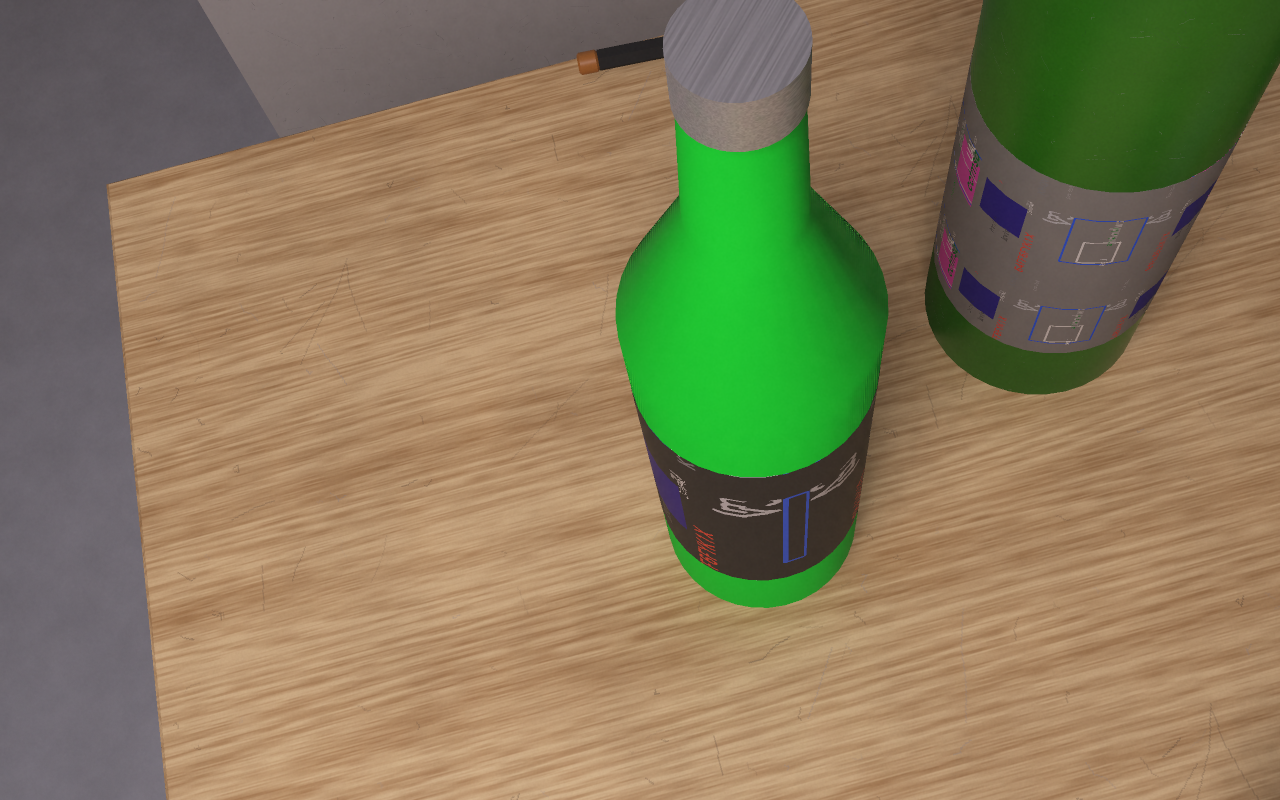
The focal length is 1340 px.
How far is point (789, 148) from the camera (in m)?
0.285
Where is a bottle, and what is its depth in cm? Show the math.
Location: (751, 318)
Opposite edges: (620, 281), (886, 321)
Span in pixels = sqrt((886 - 620)^2 + (321 - 281)^2) = 269 px
Physical span ≈ 7.3 cm
Distance = focal length * physical span / span in pixels = 1340 * 7.3 / 269 = 36.4 cm
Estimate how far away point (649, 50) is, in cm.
63.0
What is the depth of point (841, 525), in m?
0.474
